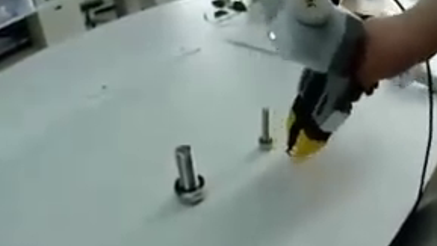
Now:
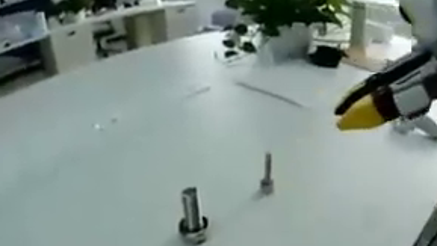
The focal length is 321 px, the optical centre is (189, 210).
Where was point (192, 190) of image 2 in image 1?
[186, 148]
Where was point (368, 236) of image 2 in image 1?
[370, 190]
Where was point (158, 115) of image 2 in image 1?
[148, 78]
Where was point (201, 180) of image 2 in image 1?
[195, 138]
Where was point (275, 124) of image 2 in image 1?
[270, 81]
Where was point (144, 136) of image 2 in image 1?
[135, 100]
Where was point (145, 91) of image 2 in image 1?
[135, 56]
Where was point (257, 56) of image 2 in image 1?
[248, 14]
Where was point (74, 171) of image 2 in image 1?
[66, 141]
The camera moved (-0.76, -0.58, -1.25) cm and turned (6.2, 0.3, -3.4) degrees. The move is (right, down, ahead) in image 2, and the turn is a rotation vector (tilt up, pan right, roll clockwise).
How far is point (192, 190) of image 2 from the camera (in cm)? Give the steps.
Same point in image 1: (186, 148)
Lens distortion: small
Without the rotation = (186, 148) rotated by (-6.2, -0.3, 3.4) degrees = (187, 183)
Parallax in y = 183 - 190 = -7 px, too small to triangulate
Estimated depth ≈ 34.9 cm
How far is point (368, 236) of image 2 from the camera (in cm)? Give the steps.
Same point in image 1: (370, 190)
Lens distortion: too large to triangulate
Estimated depth ≈ 36.1 cm
